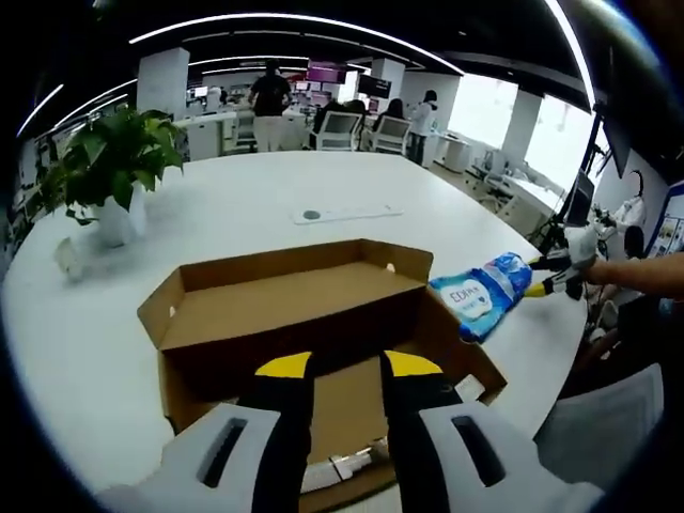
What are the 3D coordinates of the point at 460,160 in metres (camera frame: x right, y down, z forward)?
(2.360, -2.014, 4.139)

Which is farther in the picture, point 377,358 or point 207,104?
point 207,104

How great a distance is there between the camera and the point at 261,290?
272 millimetres

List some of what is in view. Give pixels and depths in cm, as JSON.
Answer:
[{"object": "white table", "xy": [226, 214], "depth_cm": 45.9}]

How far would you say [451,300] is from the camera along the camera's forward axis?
0.309 meters

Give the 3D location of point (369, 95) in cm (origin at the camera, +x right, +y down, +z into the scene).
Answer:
(32.8, -269.2, 313.2)

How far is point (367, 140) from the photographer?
10.191 feet

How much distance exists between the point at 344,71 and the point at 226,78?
433.9cm

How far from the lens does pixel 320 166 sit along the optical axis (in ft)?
2.581

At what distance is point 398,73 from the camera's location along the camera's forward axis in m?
4.916

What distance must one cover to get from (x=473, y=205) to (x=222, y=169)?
3.090 ft

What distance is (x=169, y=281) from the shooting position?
20.7 cm

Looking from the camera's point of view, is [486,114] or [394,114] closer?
[394,114]

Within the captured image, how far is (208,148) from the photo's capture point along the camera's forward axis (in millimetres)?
2289

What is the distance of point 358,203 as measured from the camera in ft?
1.923

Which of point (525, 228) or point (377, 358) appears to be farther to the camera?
point (525, 228)

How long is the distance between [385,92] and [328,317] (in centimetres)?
413.9

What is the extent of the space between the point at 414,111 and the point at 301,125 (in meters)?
1.789
